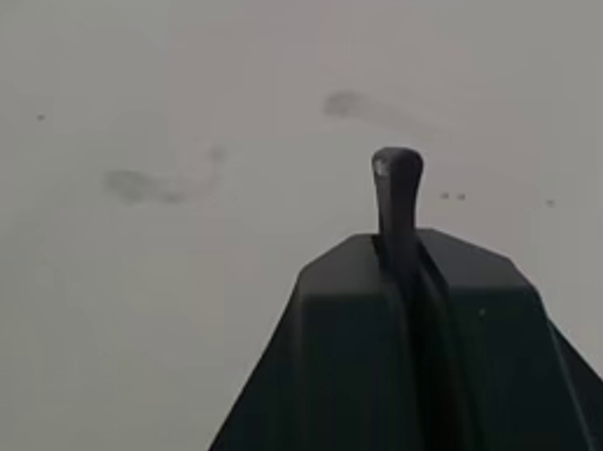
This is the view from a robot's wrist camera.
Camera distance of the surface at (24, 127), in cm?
22.1 centimetres
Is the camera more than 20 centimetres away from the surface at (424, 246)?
no
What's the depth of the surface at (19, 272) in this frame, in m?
0.193 metres
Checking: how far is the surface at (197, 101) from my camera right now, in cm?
22.7 centimetres
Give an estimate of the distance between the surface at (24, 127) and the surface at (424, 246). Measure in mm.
159 millimetres
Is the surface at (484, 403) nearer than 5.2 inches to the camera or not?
yes
